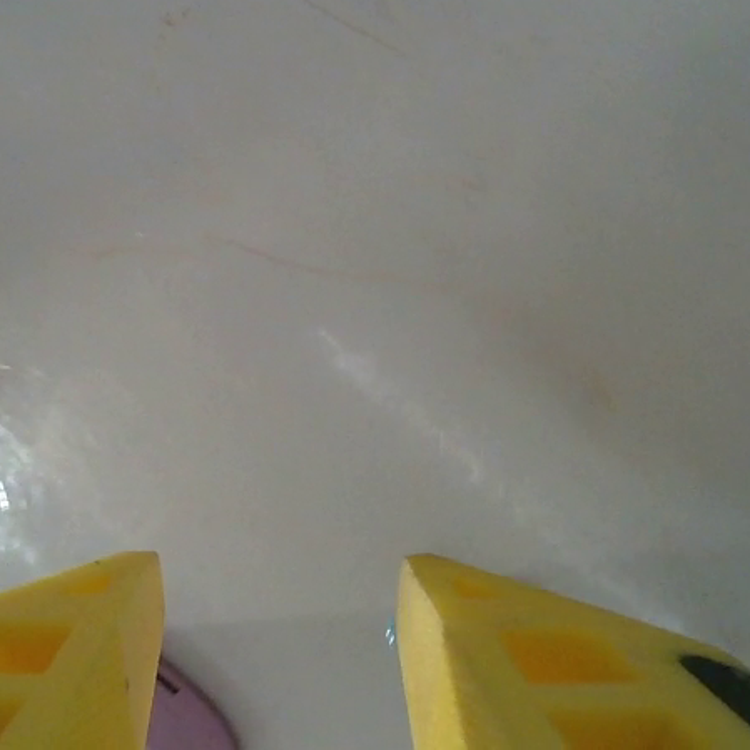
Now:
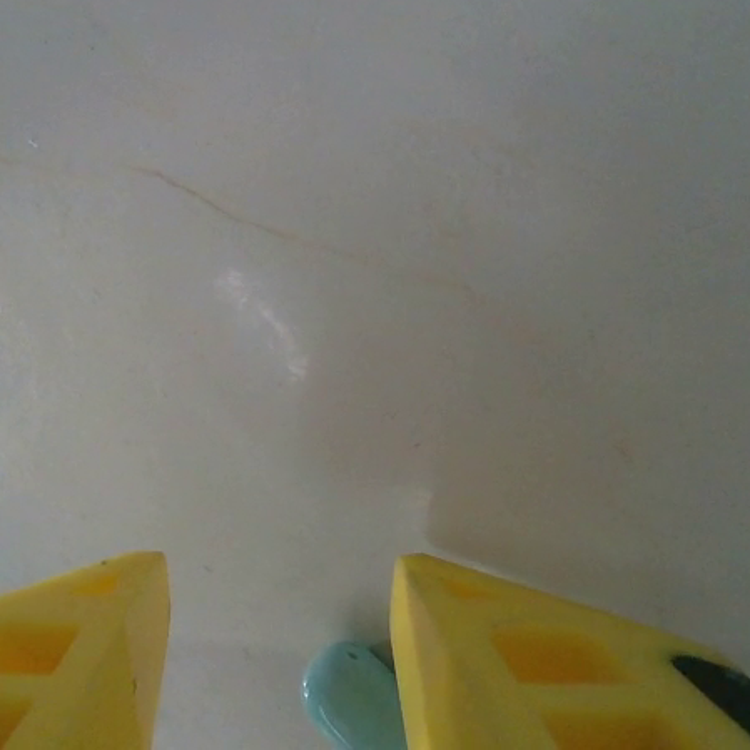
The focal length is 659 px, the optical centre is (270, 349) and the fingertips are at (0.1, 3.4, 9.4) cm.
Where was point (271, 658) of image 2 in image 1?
[349, 624]
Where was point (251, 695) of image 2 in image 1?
[338, 660]
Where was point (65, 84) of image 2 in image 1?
[157, 188]
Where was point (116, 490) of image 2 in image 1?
[221, 497]
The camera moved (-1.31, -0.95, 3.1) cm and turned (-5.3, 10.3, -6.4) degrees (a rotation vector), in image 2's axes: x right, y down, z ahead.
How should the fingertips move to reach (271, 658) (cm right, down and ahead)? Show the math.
In image 1: (349, 624)
Lens distortion: small
With the camera's turn undone = (349, 624) rotated by (5.3, -10.3, 6.4) degrees = (203, 555)
Shift in y = 555 − 658 = -103 px
Pixels from centre = 555 − 349 = 206 px
Depth = (focal length × move down − pixels from centre × move ahead) / shift = (659 × (-0.95) − 206 × 3.1) / (-103) = (-626.05 − 638.6) / (-103) = -1264.65 / (-103) = 12.3 cm
Right of the camera = (x − centre x) × depth / focal length = (271 − 270) × 12.3 / 659 = 0.0 cm
Down from the camera = (y − centre y) × depth / focal length = (658 − 349) × 12.3 / 659 = 5.8 cm
Offset = (right, down, depth) − fingertips = (0.0, 5.8, 12.3) − (0.1, 3.4, 9.4) = (-0.1, 2.4, 2.9) cm
Between the fingers? no
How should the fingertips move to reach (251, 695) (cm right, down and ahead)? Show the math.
In image 1: (338, 660)
Lens distortion: small
With the camera's turn undone = (338, 660) rotated by (5.3, -10.3, 6.4) degrees = (188, 588)
Shift in y = 588 − 695 = -107 px
Pixels from centre = 588 − 349 = 239 px
Depth = (focal length × move down − pixels from centre × move ahead) / shift = (659 × (-0.95) − 239 × 3.1) / (-107) = (-626.05 − 740.9) / (-107) = -1366.95 / (-107) = 12.8 cm
Right of the camera = (x − centre x) × depth / focal length = (251 − 270) × 12.8 / 659 = -0.4 cm
Down from the camera = (y − centre y) × depth / focal length = (695 − 349) × 12.8 / 659 = 6.7 cm
Offset = (right, down, depth) − fingertips = (-0.4, 6.7, 12.8) − (0.1, 3.4, 9.4) = (-0.5, 3.3, 3.4) cm
Between the fingers? no
